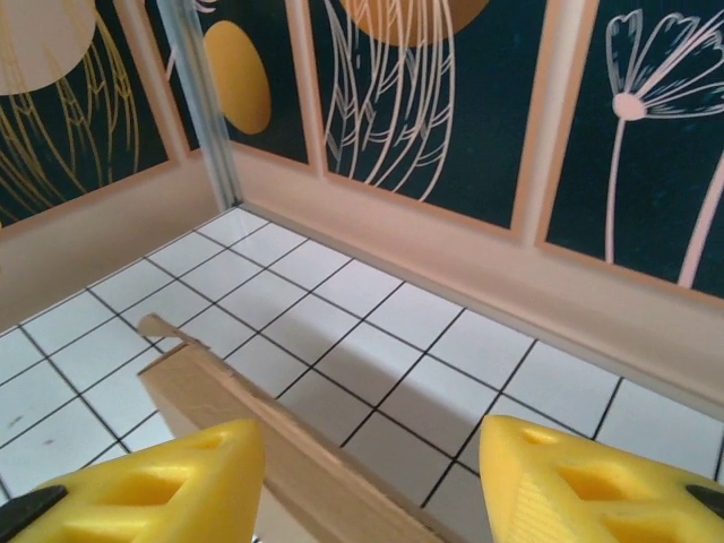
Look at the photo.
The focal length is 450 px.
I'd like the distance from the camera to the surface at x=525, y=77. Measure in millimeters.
442 millimeters.
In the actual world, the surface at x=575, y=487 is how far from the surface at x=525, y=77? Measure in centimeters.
45.6 centimeters.
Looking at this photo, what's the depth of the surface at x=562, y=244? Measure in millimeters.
509 millimeters.
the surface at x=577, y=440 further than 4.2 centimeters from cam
Yep.
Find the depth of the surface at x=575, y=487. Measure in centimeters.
7.0 centimeters.
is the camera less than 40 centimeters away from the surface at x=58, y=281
Nope.
